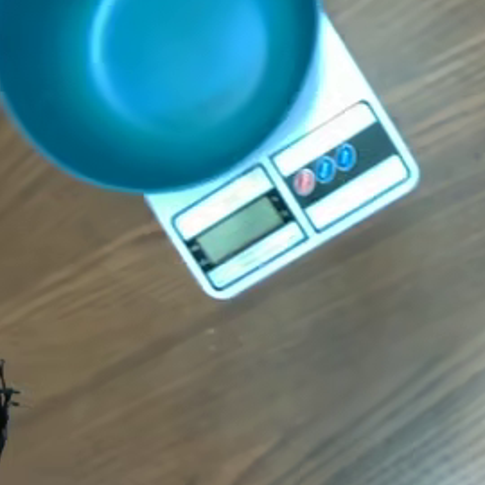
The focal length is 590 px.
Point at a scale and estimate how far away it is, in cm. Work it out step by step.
Position in the image: (333, 167)
Endpoints: (163, 228), (376, 98)
Apparent size = sqrt((376 - 163)^2 + (228 - 98)^2) = 250 px
Physical size: about 15.3 cm
Distance = focal length * physical size / apparent size = 590 * 15.3 / 250 = 36.1 cm
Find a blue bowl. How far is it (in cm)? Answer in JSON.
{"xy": [153, 6], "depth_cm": 34.0}
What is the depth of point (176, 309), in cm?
38.7
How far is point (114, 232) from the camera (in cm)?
39.0
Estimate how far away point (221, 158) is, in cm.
31.5
